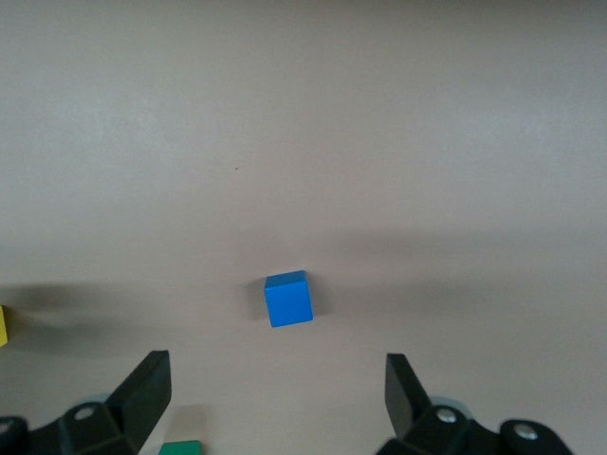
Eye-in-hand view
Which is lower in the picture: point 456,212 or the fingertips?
The fingertips.
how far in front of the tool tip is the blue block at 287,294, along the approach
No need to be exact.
256 mm.
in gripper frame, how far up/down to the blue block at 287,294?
46 mm down.
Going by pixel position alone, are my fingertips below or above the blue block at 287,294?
Below.
